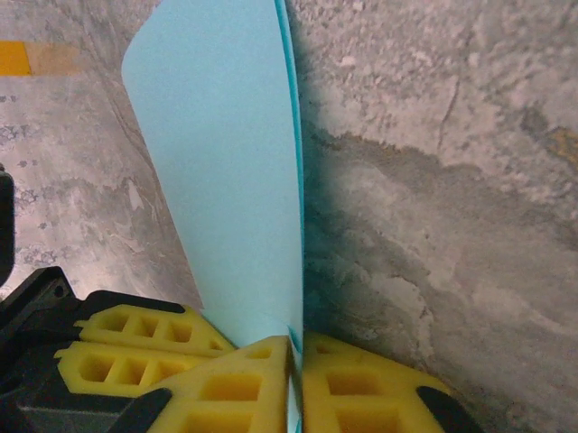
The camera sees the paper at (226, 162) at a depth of 10.8 centimeters.
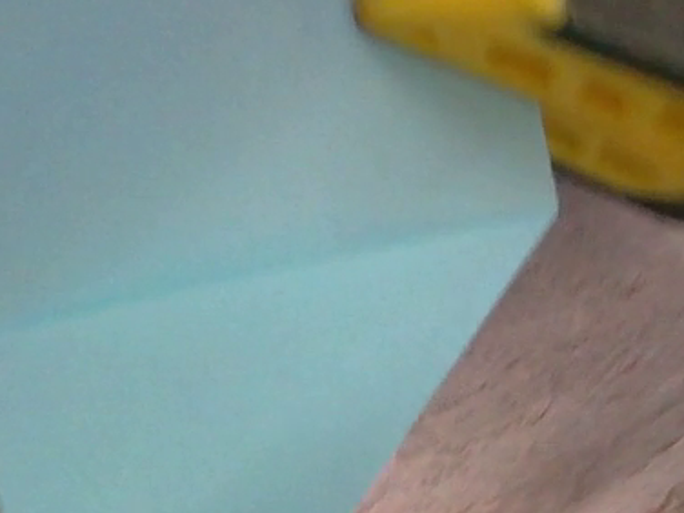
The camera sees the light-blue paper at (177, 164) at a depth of 11.2 centimeters.
